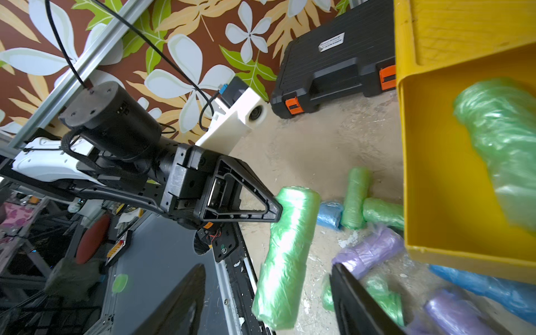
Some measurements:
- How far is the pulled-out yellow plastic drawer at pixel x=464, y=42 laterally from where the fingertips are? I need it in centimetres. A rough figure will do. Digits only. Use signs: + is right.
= +15
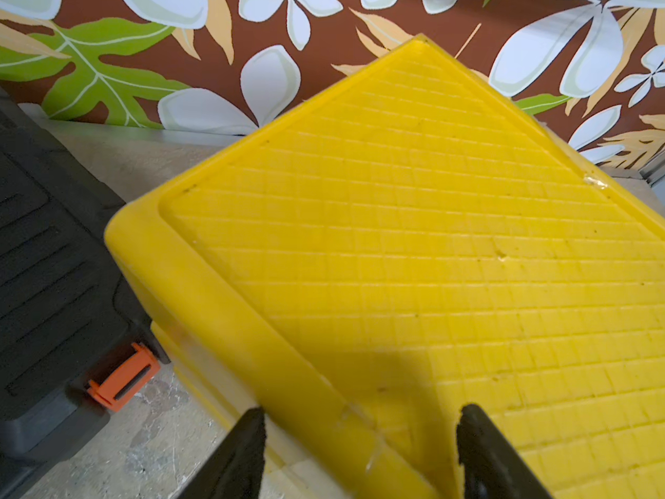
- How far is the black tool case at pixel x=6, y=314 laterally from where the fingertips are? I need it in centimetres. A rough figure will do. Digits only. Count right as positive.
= -21
